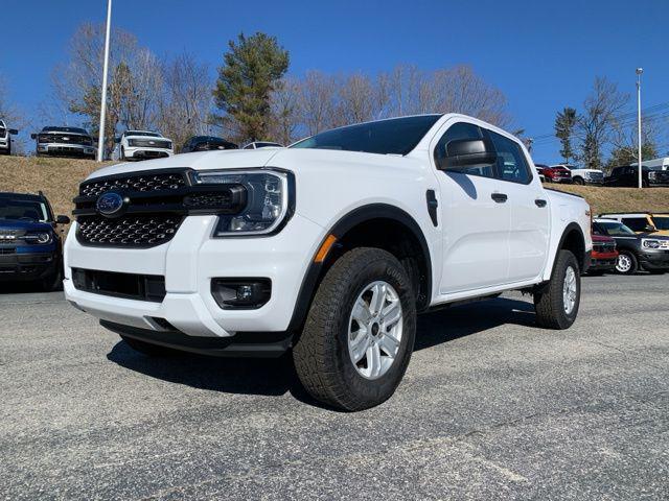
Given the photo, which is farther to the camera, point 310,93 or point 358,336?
point 310,93

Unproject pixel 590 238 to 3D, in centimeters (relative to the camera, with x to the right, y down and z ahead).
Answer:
(292, -14, 617)

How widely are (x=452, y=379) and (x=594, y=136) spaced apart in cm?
7065

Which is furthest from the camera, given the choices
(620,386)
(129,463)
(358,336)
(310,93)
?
(310,93)

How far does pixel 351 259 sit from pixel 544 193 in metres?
3.20

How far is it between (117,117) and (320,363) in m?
38.5

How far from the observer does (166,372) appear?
3.72 metres

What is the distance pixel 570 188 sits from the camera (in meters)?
32.4

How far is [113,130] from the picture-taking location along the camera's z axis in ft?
121

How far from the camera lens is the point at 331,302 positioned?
2.69 m

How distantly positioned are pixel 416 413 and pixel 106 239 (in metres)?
1.99

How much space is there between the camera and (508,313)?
21.7 ft

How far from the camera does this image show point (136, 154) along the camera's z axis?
20.9m

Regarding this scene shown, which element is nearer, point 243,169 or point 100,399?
point 243,169

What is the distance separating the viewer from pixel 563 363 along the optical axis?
4.15 m

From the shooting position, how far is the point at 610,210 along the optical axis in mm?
30219

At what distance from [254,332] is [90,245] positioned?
126 centimetres

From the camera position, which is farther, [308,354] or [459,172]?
[459,172]

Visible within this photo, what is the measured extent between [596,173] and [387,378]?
42.4 metres

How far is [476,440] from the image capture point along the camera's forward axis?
2.62 m

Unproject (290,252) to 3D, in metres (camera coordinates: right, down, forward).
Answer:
(-0.21, 0.01, 2.53)

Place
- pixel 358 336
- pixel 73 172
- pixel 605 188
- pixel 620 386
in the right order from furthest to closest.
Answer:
pixel 605 188 → pixel 73 172 → pixel 620 386 → pixel 358 336

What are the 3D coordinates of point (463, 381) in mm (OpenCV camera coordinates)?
(858, 871, 3584)
